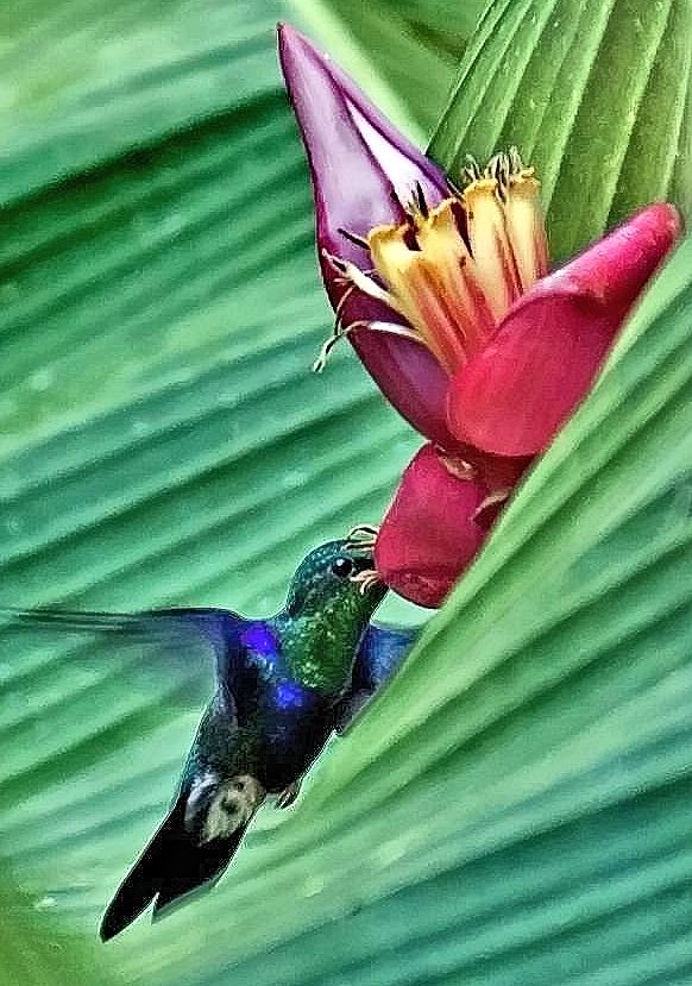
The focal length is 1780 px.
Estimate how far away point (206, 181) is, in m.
0.34
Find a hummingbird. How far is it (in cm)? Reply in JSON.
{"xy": [257, 710], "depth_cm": 33.8}
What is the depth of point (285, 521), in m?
0.34
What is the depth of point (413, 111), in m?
0.33
